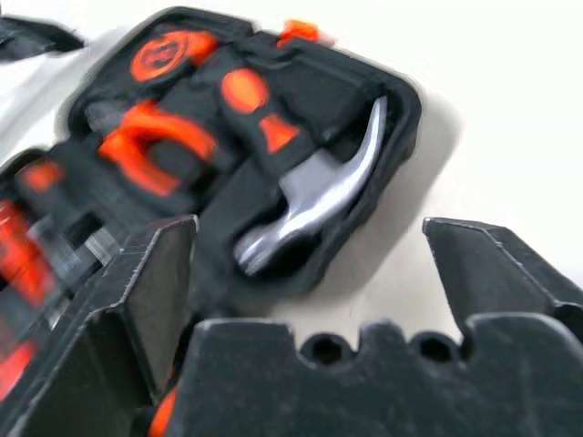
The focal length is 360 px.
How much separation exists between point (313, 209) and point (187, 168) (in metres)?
0.083

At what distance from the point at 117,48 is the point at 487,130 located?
272 millimetres

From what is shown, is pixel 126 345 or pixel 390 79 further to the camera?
pixel 390 79

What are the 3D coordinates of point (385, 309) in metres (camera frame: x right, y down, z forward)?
(0.042, 0.040, 0.153)

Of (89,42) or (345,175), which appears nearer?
(345,175)

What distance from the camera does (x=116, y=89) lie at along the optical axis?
264 millimetres

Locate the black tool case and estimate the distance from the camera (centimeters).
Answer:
(402,109), 17.7 centimeters

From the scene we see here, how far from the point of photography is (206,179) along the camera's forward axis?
204 millimetres

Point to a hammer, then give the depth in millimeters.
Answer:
(318,196), 175 millimeters

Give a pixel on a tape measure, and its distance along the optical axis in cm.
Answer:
(169,51), 25.9 cm

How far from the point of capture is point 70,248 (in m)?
0.214

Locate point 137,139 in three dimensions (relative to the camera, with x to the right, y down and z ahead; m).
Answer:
(-0.097, -0.050, 0.231)

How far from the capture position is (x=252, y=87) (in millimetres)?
214

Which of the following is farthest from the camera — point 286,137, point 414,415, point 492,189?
point 286,137

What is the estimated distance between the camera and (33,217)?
0.239 metres

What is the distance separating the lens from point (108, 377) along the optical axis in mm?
61

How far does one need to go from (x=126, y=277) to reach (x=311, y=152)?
0.454 feet

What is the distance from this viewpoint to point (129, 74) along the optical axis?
266mm

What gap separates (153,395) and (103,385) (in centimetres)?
1.3

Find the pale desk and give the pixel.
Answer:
(510, 118)

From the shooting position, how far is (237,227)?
18.2cm
